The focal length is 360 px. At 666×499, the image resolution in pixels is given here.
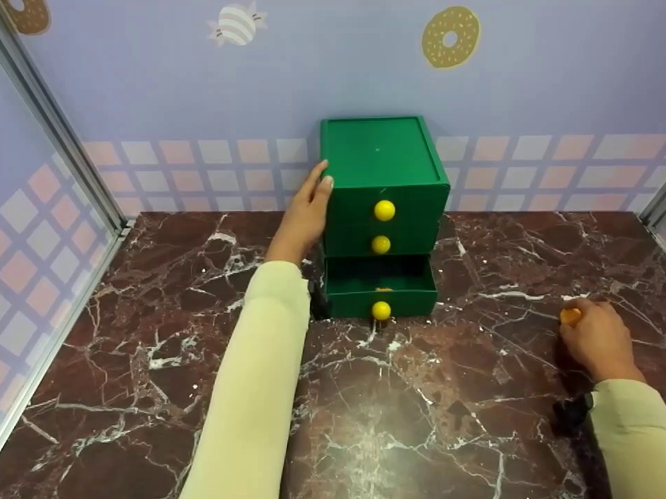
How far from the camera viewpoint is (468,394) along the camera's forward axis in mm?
541

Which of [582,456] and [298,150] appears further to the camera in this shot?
[298,150]

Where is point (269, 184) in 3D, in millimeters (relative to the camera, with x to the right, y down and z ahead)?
(-138, -140, 788)

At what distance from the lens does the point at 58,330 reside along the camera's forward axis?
686 mm

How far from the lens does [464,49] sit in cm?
59.7

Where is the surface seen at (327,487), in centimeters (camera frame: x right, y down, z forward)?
(-0.8, 30.5, 46.0)

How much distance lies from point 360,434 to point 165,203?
642 millimetres

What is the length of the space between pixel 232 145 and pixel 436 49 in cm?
40.4

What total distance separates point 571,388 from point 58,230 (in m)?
0.933

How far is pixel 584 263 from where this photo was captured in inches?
27.98

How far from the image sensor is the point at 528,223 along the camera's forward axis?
2.600 feet

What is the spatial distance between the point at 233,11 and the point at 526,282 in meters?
0.679

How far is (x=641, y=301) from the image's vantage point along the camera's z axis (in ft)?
2.116

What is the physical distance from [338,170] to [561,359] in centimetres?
46.0

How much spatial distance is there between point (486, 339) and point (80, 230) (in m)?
0.816

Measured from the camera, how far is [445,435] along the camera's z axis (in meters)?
0.501

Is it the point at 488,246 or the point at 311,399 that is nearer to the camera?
the point at 311,399

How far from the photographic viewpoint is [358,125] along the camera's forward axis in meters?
0.642

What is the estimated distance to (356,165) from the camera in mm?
576

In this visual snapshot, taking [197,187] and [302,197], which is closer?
[302,197]

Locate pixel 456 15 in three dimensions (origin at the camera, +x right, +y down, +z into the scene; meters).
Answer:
(0.187, -0.357, 0.564)
